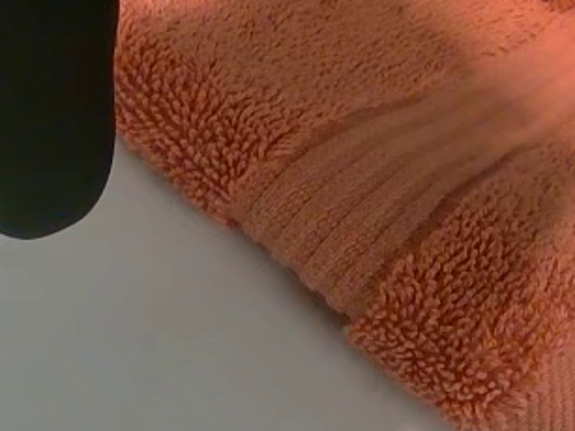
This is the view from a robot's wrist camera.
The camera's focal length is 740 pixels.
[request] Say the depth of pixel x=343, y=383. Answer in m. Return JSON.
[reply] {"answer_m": 0.147}
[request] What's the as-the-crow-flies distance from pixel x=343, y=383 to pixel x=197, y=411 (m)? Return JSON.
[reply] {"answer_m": 0.030}
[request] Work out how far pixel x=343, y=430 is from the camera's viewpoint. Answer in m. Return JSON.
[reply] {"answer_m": 0.142}
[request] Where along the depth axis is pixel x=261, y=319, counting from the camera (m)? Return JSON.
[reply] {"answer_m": 0.146}
